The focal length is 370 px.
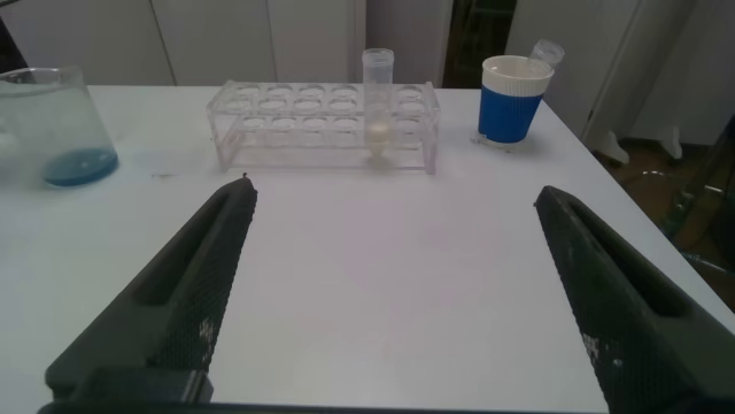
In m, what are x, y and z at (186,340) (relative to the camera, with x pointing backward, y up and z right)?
(-0.078, -0.027, -0.038)

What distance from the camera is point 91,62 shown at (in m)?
1.238

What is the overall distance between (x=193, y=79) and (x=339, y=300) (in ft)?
4.604

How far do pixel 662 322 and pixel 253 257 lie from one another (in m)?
0.289

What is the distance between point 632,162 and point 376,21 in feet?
4.471

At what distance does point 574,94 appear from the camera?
4.906 feet

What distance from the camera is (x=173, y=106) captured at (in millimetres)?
551

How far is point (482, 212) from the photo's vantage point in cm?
36.2

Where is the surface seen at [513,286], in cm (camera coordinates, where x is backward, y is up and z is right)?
(-29.3, -5.9, 11.8)

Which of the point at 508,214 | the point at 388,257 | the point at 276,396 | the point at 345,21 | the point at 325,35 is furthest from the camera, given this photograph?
the point at 325,35

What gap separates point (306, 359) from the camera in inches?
9.76

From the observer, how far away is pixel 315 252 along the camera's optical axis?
32.1cm

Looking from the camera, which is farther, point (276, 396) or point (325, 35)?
point (325, 35)

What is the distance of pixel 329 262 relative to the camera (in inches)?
12.27

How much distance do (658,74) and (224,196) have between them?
2.135m

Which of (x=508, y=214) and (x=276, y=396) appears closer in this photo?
(x=276, y=396)

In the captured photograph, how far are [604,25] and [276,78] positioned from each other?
1202 mm

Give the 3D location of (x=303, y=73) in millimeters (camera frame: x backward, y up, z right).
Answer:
(-1244, 463, -204)

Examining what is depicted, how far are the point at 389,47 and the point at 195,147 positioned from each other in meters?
0.928

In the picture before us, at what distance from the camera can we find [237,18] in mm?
1252

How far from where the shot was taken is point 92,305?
0.280m

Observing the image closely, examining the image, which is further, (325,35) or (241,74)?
(241,74)

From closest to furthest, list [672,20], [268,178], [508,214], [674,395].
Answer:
[674,395] < [508,214] < [268,178] < [672,20]
